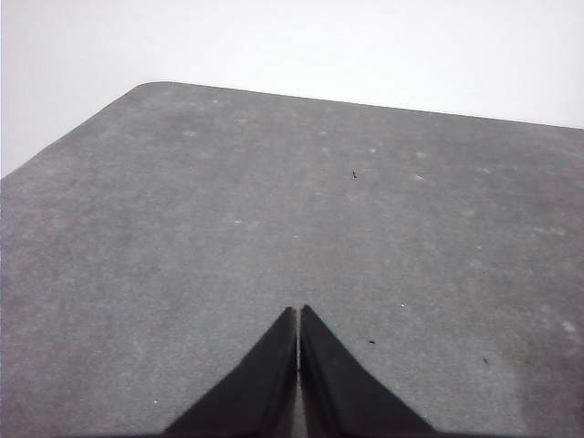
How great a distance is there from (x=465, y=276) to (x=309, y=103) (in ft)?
1.428

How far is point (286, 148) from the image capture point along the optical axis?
0.521 m

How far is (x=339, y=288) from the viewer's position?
0.311m

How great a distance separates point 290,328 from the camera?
4.21 inches

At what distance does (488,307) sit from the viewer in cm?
31.0

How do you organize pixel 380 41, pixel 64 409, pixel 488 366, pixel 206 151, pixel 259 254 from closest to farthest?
pixel 64 409
pixel 488 366
pixel 259 254
pixel 206 151
pixel 380 41

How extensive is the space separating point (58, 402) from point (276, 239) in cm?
19.2

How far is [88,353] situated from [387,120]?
1.744 feet

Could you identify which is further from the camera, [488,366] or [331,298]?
[331,298]

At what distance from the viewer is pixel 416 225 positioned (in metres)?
0.395

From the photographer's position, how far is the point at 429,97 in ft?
2.277

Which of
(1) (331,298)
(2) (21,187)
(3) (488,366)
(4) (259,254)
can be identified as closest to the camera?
(3) (488,366)

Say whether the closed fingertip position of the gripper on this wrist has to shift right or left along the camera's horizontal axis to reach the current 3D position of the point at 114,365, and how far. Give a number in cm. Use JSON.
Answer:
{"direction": "left", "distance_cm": 10.7}

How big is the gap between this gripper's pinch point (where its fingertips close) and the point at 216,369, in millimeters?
142

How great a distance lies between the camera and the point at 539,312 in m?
0.310

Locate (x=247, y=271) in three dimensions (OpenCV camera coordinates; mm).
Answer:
(-39, 40, 317)

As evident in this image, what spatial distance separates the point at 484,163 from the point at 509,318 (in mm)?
291

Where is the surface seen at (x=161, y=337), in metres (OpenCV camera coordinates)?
(-0.086, 0.073, 0.259)

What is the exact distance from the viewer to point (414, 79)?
67.9 centimetres

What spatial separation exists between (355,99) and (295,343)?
64.7 centimetres

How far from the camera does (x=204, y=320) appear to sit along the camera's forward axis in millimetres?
273

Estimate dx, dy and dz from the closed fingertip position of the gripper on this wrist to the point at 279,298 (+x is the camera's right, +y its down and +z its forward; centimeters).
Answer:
(-1.5, 2.7, 17.3)

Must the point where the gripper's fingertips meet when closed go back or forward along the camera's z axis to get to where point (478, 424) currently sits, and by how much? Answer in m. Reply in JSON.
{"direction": "forward", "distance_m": 0.106}

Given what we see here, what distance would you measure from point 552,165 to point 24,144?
0.874 metres

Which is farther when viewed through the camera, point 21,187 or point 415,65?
point 415,65

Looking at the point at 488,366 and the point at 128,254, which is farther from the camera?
the point at 128,254

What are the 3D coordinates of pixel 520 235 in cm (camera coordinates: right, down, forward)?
(21.2, 1.6, 39.9)
